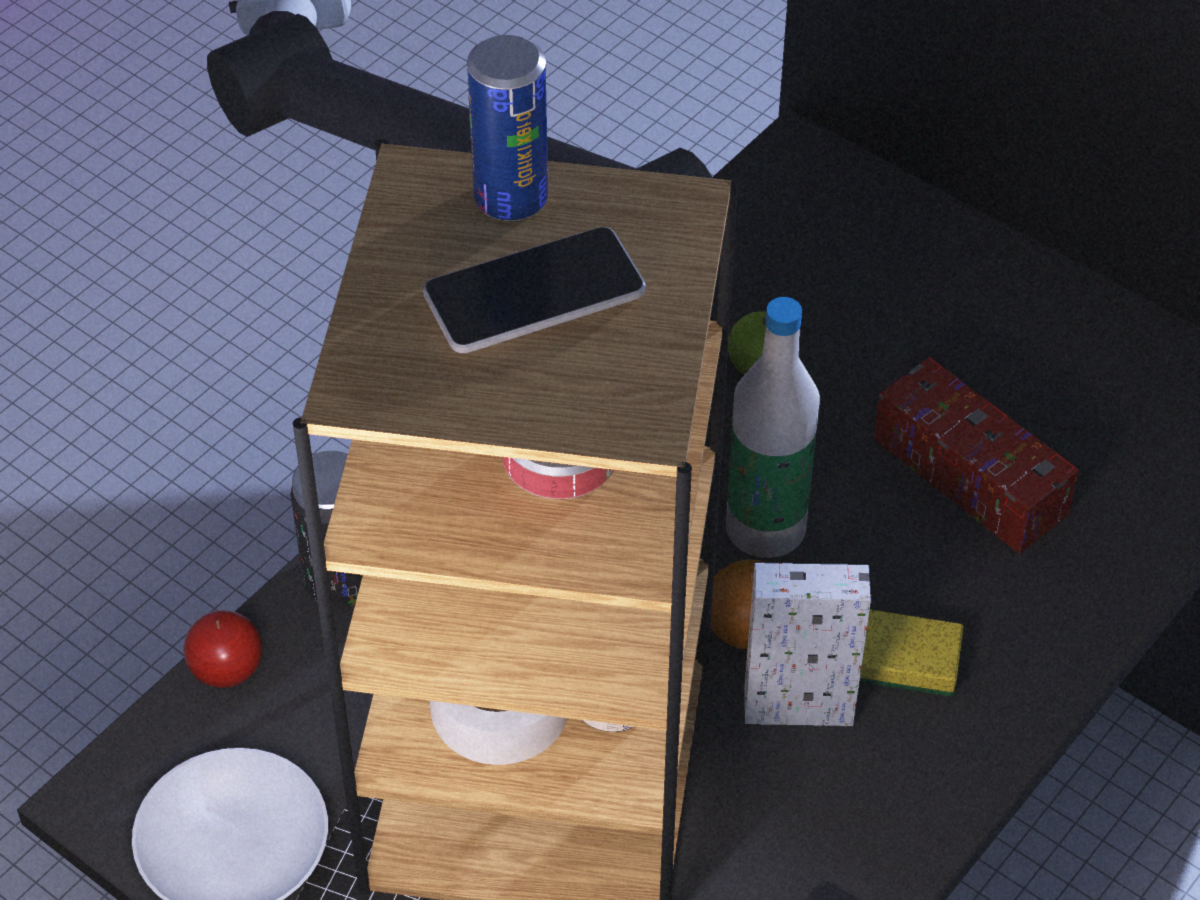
Judging from the image, the phone at pixel x=533, y=289 is about 0.5 feet long.
The actual length of the box at pixel x=975, y=454 is close to 0.7 feet.
The physical width of the box at pixel x=975, y=454 comes out to 0.3 feet.
